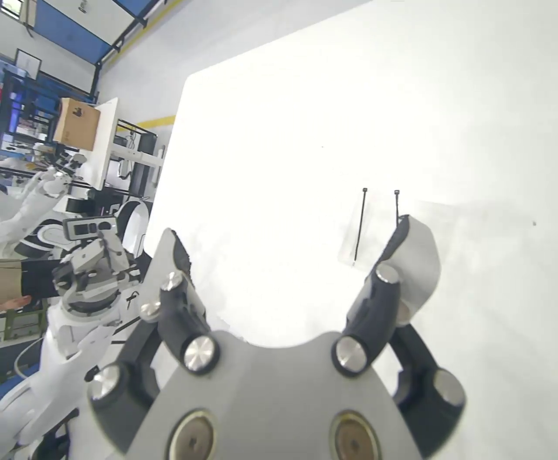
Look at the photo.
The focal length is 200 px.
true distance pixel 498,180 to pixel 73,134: 211 centimeters
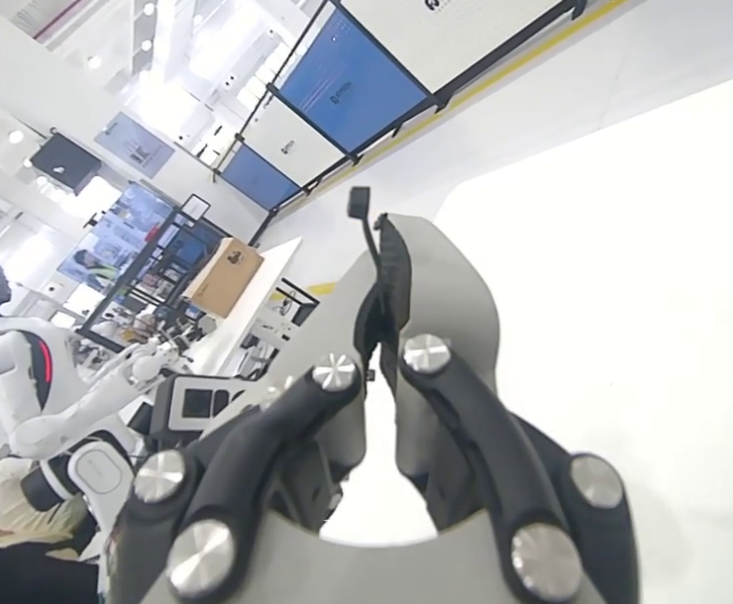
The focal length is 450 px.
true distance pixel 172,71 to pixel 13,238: 244 centimeters
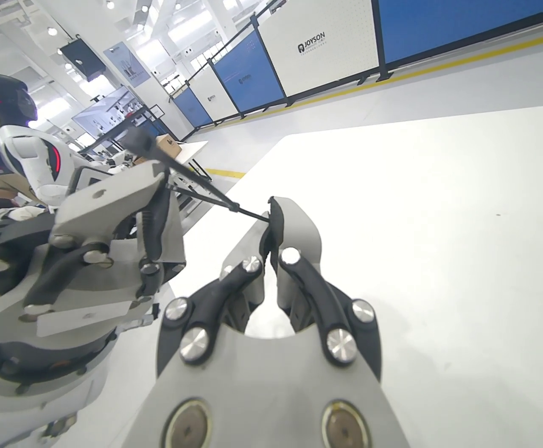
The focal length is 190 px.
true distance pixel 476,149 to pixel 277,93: 323 centimeters
